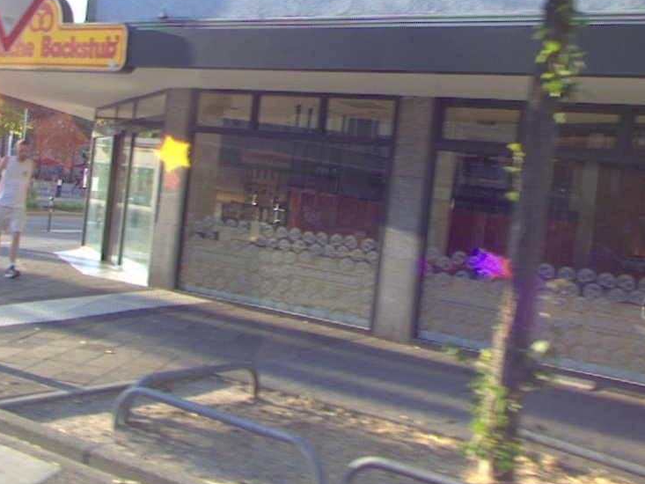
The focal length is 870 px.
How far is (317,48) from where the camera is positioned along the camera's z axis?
8.58m

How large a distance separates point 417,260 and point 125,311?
11.1 feet

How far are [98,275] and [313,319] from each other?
373 centimetres

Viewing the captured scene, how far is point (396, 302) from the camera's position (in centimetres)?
997

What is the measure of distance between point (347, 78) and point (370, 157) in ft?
22.6

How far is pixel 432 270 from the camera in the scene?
9860 millimetres

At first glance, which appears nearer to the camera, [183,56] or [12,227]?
[183,56]

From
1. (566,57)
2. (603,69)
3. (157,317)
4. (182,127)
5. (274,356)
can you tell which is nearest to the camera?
(566,57)

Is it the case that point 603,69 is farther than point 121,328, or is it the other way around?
point 121,328

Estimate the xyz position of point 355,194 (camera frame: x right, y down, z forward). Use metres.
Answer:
(0.58, -0.83, 15.91)

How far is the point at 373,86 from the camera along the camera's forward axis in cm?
941

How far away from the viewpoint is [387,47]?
323 inches

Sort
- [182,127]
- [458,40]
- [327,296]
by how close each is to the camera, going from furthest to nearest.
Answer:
[182,127] > [327,296] > [458,40]

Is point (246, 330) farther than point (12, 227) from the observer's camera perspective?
No

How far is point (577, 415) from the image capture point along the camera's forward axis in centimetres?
740

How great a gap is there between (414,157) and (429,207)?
587 millimetres

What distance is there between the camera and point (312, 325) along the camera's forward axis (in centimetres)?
1039

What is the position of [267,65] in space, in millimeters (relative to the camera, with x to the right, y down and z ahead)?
(-571, -1760, 8933)

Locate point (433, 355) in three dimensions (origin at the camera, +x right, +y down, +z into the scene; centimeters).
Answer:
(119, 118, 946)

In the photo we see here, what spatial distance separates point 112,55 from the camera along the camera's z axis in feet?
32.9

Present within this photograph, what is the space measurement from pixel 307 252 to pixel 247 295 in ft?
4.76

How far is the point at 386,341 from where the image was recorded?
32.8ft

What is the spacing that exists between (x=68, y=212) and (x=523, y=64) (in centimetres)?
3325
